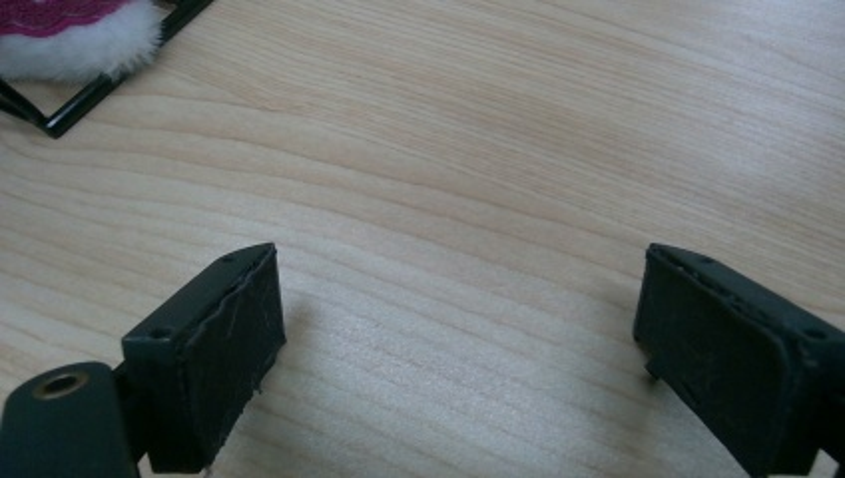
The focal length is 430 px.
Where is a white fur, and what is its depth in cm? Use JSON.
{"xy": [110, 46], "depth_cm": 13.1}
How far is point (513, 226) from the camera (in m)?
0.114
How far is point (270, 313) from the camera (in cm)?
8.1
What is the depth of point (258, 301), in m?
0.076
